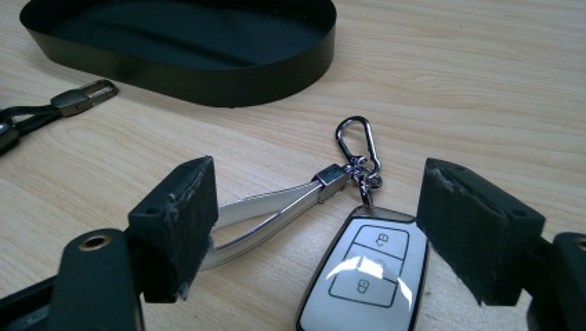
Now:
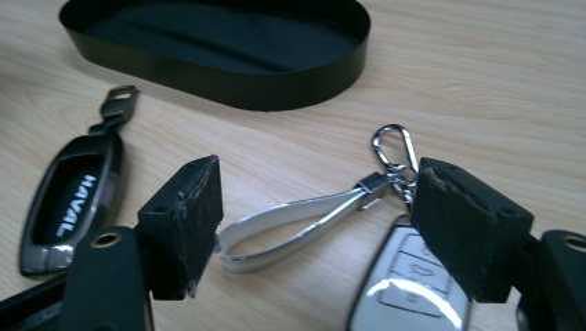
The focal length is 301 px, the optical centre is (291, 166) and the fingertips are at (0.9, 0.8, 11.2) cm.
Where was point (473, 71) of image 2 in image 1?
[440, 61]
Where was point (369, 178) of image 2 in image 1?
[327, 170]
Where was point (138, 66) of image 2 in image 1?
[105, 66]
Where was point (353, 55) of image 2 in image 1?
[318, 48]
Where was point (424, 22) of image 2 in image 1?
[394, 14]
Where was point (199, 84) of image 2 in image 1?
[164, 82]
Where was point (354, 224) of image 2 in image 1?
[313, 217]
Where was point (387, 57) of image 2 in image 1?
[355, 49]
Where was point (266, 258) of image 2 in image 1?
[223, 254]
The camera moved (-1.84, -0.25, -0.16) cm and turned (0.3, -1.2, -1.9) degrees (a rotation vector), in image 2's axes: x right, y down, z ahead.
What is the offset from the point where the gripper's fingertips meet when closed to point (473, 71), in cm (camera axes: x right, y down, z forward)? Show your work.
In image 1: (440, 61)
Lens distortion: small
Corrected for the turn = (440, 61) rotated by (-0.3, 1.2, 1.9) degrees = (451, 67)
Parallax in x = 451 - 473 = -22 px
Pixels from centre = 451 - 291 = 160 px
Depth = (focal length × move right - pixels from centre × move ahead) / parallax = (301 × (-1.84) - 160 × (-0.16)) / (-22) = (-553.84 - (-25.6)) / (-22) = -528.24 / (-22) = 24.0 cm
Right of the camera ≈ 14.6 cm
Down from the camera ≈ -7.7 cm
Offset = (right, down, depth) - fingertips = (14.6, -7.7, 24.0) - (0.9, 0.8, 11.2) = (13.7, -8.5, 12.8) cm
Between the fingers? no
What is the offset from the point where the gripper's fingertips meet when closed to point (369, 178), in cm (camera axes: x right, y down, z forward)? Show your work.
In image 1: (327, 170)
Lens distortion: small
Corrected for the turn = (327, 170) rotated by (-0.3, 1.2, 1.9) degrees = (333, 173)
Parallax in x = 333 - 369 = -36 px
Pixels from centre = 333 - 291 = 42 px
Depth = (focal length × move right - pixels from centre × move ahead) / parallax = (301 × (-1.84) - 42 × (-0.16)) / (-36) = (-553.84 - (-6.72)) / (-36) = -547.12 / (-36) = 15.2 cm
Right of the camera = (x - centre x) × depth / focal length = (369 - 291) × 15.2 / 301 = 3.9 cm
Down from the camera = (y - centre y) × depth / focal length = (178 - 166) × 15.2 / 301 = 0.6 cm
Offset = (right, down, depth) - fingertips = (3.9, 0.6, 15.2) - (0.9, 0.8, 11.2) = (3.0, -0.2, 4.0) cm
Between the fingers? no
